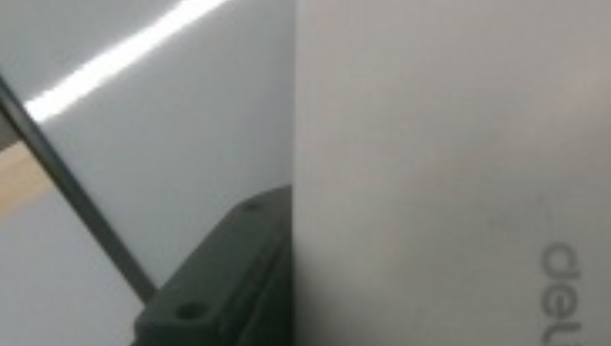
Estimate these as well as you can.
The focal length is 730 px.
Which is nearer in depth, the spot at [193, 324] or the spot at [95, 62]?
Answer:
spot at [193, 324]
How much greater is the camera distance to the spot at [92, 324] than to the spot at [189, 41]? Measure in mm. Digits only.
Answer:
175
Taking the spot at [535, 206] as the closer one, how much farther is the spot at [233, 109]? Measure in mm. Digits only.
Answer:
49
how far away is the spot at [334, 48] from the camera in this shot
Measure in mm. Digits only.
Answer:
88
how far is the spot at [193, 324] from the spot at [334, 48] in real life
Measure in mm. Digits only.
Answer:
36
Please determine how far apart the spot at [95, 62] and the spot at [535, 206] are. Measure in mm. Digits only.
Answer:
82
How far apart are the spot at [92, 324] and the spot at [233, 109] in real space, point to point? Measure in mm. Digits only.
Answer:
200
